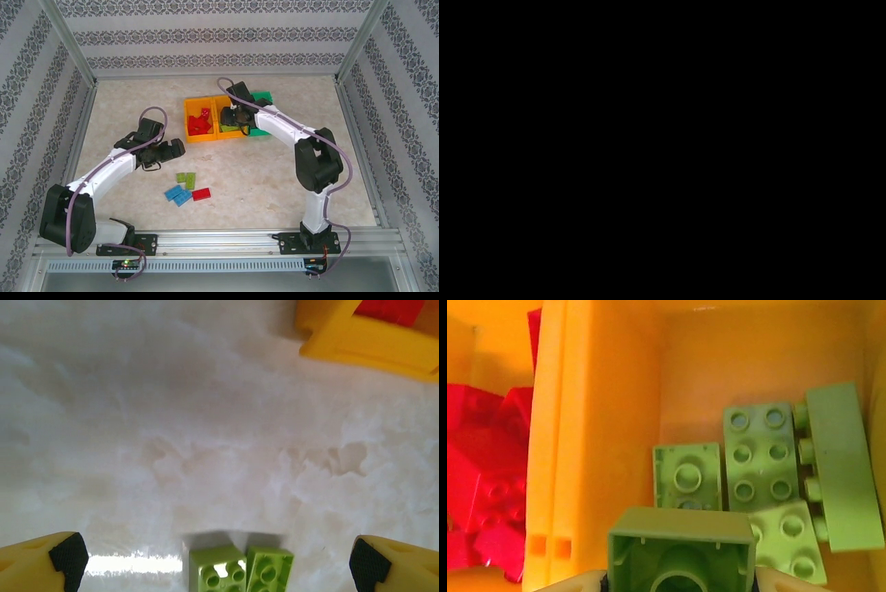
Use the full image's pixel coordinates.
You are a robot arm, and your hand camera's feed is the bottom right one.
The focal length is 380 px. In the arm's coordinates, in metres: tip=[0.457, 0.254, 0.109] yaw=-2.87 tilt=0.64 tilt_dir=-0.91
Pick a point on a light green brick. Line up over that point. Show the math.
Light green brick: at (681, 587)
Spot straight below the gripper: (679, 589)
Error right in the picture ~ 0.001 m
Error up in the picture ~ 0.001 m
Picture right, in the arm's axes = (cos(yaw), sin(yaw)) = (cos(-2.87), sin(-2.87)) = (-0.963, -0.268)
Picture up, in the arm's axes = (-sin(yaw), cos(yaw)) = (0.268, -0.963)
Move = error right * picture right + error up * picture up = 0.001 * (-0.963, -0.268) + 0.001 * (0.268, -0.963) = (-0.001, -0.001) m
New position = tip + move = (0.457, 0.254) + (-0.001, -0.001) = (0.456, 0.253) m
Length of the move = sqrt((-0.001)**2 + (-0.001)**2) = 0.001 m
Lined up to begin with (within 0.02 m)? 0.001 < 0.02, so yes
